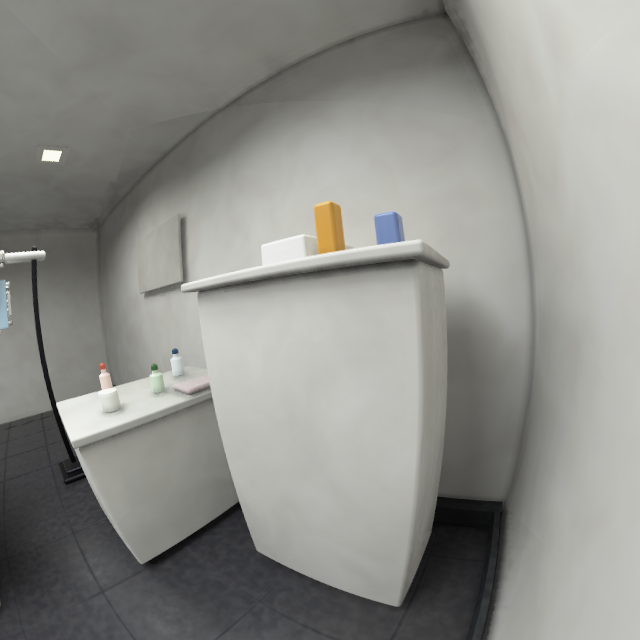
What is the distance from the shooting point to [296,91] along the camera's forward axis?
1.26 m

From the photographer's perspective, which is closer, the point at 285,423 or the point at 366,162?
the point at 285,423

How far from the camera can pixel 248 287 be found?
2.369ft

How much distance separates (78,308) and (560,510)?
510.7cm

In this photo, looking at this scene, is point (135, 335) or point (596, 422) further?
point (135, 335)

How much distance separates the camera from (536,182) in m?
0.58

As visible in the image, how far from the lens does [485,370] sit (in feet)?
3.28

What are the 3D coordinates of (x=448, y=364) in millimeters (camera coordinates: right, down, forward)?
(542, 188, 1084)

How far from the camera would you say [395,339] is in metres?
0.53

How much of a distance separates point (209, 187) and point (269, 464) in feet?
5.89

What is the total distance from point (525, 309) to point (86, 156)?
10.827ft

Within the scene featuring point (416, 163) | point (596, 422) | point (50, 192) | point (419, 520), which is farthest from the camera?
point (50, 192)

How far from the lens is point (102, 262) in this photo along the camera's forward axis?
10.812ft

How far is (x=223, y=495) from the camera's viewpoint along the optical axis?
4.124ft

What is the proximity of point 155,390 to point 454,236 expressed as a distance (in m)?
1.55

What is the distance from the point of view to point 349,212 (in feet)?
4.03

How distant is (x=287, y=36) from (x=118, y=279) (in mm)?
3233

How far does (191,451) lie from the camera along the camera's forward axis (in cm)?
113.7

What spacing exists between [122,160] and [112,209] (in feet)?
4.61

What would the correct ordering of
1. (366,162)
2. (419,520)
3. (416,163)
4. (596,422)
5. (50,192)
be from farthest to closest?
(50,192), (366,162), (416,163), (419,520), (596,422)

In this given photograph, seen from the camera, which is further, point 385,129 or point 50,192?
point 50,192

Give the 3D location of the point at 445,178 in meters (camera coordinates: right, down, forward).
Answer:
(0.521, -0.587, 0.977)

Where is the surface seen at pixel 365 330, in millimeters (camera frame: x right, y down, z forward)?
(93, 21, 564)
